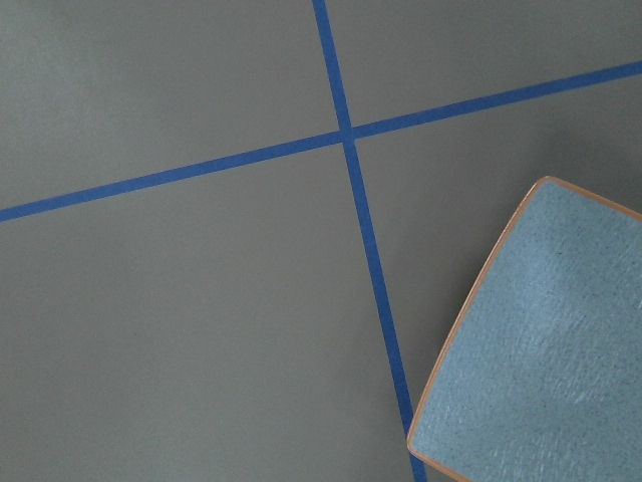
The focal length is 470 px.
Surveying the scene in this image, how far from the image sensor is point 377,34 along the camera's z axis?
38.2cm

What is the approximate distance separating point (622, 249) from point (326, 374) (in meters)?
0.236

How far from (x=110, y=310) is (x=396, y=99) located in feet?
0.978

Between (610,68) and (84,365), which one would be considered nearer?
(610,68)

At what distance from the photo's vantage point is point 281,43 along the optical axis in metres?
0.388

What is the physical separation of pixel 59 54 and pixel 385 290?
345 millimetres

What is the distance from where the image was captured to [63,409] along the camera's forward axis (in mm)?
400

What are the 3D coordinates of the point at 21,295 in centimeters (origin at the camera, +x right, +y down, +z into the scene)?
(-26.0, 4.6, 40.3)

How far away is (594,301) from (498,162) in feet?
0.416

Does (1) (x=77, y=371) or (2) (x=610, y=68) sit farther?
(1) (x=77, y=371)

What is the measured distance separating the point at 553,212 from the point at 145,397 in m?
0.349

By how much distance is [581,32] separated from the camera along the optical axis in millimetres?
370

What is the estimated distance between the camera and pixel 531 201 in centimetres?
31.0

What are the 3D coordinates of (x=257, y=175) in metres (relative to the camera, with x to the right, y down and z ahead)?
(-0.053, -0.057, 0.389)

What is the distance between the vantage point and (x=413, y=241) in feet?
1.242

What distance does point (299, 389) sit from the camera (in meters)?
0.384

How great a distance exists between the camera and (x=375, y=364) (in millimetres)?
380

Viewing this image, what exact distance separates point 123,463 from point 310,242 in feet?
0.807

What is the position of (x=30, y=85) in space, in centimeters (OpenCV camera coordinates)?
(-25.3, -13.7, 40.4)

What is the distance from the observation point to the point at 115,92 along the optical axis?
0.398m
